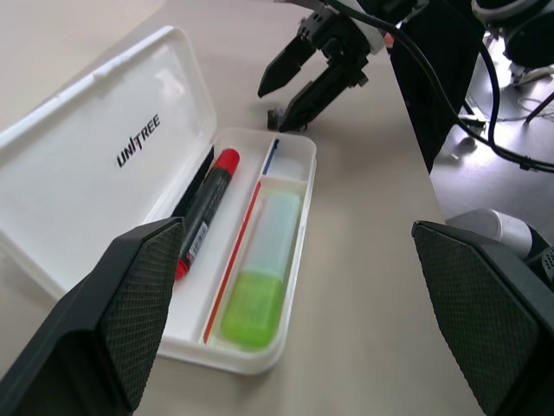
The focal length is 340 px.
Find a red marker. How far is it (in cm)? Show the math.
Pixel: (206, 211)
Edge pixels: (190, 207), (212, 218)
Size in pixels = √((212 − 190)² + (218 − 207)²) = 25 px
Physical size ≈ 1.7 cm
Depth = focal length × physical size / size in pixels = 340 × 1.7 / 25 = 23.1 cm
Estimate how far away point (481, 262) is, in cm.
7.0
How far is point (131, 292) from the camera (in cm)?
6.6
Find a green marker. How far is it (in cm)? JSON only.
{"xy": [261, 279], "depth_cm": 20.0}
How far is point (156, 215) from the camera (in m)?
0.207
